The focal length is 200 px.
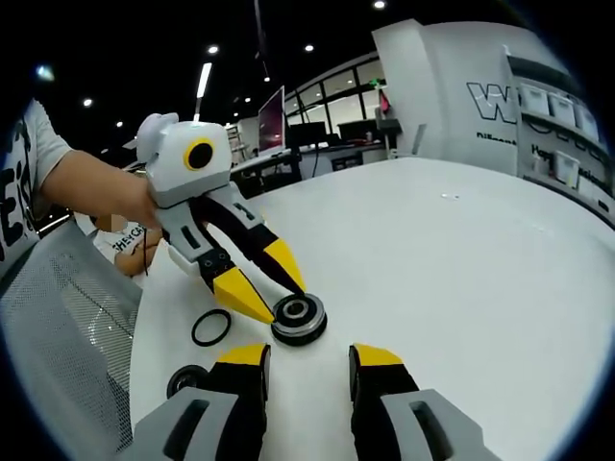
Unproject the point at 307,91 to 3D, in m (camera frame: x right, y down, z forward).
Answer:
(-0.031, -3.174, 3.329)

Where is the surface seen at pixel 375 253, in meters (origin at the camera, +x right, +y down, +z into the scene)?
(0.076, 0.009, 0.227)

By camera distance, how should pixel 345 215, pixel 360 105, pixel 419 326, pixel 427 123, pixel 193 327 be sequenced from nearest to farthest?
pixel 419 326 → pixel 193 327 → pixel 345 215 → pixel 427 123 → pixel 360 105

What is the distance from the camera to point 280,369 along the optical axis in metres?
0.121

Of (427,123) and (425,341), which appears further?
(427,123)

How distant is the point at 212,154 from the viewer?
0.471 ft

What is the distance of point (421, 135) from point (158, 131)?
2.281 metres

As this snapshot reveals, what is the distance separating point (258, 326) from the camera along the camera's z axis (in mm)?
160

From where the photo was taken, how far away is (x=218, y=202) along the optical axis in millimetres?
170

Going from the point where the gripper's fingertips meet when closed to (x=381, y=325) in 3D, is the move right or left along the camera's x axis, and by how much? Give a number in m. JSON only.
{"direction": "right", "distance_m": 0.051}

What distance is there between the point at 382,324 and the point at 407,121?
2366 millimetres

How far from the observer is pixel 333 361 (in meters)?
0.121

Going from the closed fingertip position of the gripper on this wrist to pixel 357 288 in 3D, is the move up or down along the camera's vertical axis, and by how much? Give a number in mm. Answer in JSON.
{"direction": "up", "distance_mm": 22}

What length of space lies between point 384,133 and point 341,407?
2436 millimetres

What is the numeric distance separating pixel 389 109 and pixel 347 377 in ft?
8.325

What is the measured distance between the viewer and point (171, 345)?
0.145 metres

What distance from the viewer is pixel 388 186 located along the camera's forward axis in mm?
458

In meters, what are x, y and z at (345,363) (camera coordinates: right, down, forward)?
(0.024, 0.079, 0.118)

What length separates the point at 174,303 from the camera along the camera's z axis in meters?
0.201

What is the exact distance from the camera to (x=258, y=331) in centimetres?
15.5

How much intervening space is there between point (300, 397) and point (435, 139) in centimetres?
227.1

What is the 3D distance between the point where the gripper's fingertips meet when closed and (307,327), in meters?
0.010

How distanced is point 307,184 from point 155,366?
22.79 inches

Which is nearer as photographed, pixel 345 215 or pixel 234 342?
pixel 234 342

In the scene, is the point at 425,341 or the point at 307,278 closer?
the point at 425,341

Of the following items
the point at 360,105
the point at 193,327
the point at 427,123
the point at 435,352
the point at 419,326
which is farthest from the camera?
the point at 360,105

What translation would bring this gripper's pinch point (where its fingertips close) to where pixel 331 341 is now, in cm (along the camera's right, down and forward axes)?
(1.2, 0.9, 1.2)
